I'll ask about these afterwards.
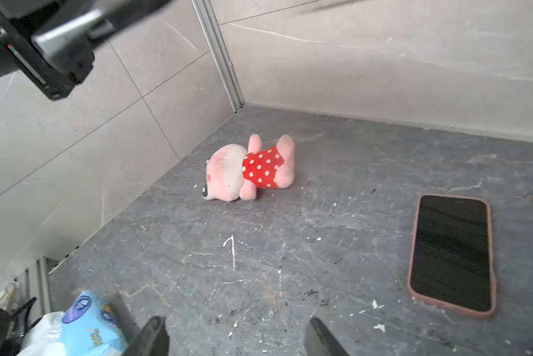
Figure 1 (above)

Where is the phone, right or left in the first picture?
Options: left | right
right
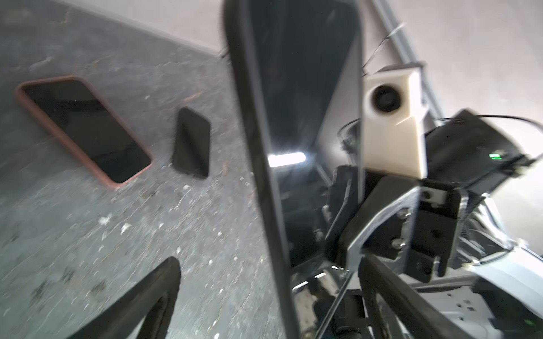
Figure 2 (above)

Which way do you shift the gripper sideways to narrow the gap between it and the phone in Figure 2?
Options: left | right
left
